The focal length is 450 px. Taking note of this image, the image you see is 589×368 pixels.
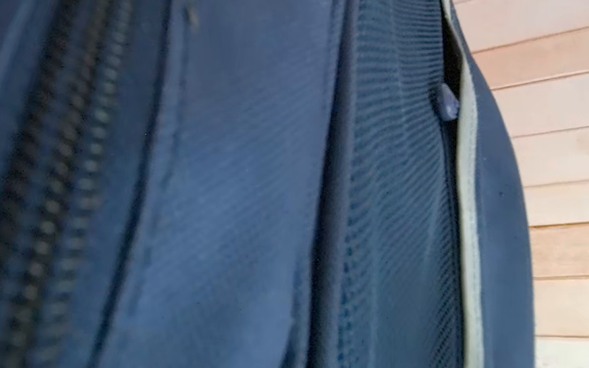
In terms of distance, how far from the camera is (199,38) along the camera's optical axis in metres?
0.062

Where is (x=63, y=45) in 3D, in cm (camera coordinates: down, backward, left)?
(-1.5, -5.3, 2.8)

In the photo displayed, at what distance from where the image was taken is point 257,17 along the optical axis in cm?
7.1

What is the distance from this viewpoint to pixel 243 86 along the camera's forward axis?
0.217ft

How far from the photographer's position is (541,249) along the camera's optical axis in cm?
66.6

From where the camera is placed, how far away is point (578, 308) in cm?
64.7

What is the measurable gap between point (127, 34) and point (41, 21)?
0.033 ft

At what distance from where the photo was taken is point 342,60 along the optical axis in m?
0.089

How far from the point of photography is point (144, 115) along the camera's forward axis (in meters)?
0.055

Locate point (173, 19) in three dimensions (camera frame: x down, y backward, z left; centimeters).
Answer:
(-2.0, -6.0, 1.6)

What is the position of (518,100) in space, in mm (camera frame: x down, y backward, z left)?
(-104, -693, -304)

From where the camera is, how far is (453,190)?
0.567ft

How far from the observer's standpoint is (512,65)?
0.700 m
